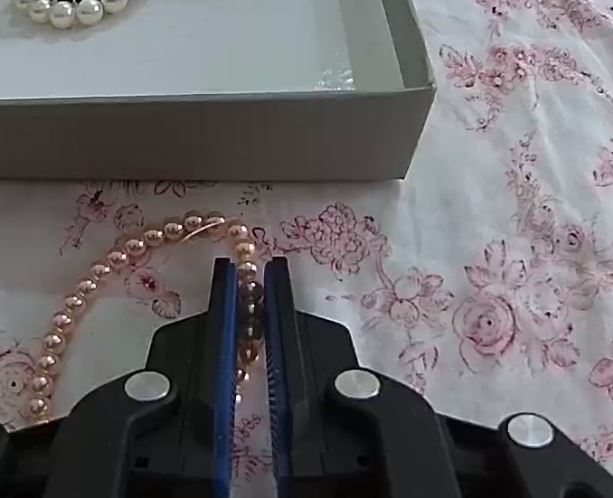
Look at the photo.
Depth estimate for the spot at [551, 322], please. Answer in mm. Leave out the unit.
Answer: 135
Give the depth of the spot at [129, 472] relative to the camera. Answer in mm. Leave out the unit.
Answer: 66
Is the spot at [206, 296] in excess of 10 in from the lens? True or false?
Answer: false
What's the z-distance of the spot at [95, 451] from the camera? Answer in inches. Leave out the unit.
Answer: 2.6
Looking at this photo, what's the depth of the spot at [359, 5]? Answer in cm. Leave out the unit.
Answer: 17.8
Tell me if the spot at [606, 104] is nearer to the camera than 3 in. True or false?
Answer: false
